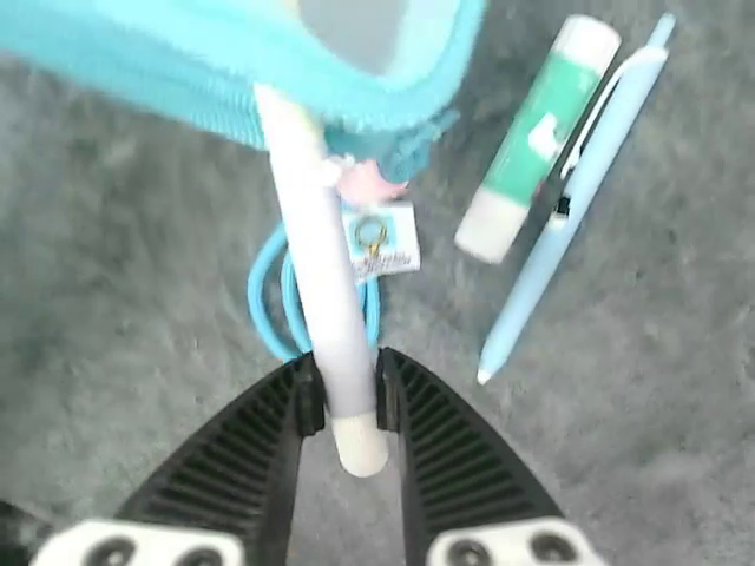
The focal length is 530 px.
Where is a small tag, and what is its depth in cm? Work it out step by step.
Location: (381, 232)
Opposite edges: (376, 205), (389, 274)
Size in the image = √((389 - 376)² + (274 - 205)²) = 70 px
Actual size ≈ 2.8 cm
Depth = focal length × actual size / size in the image = 530 × 2.8 / 70 = 21.2 cm
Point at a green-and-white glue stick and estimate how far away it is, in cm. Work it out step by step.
Location: (585, 46)
Opposite edges: (512, 125), (561, 151)
Size in the image = √((561 - 512)² + (151 - 125)²) = 55 px
Actual size ≈ 1.9 cm
Depth = focal length × actual size / size in the image = 530 × 1.9 / 55 = 18.3 cm
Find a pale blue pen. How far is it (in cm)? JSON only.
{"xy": [638, 79], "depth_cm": 18.1}
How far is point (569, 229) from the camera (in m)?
0.20
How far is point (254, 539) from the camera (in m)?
0.08
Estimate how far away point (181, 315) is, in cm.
21.7
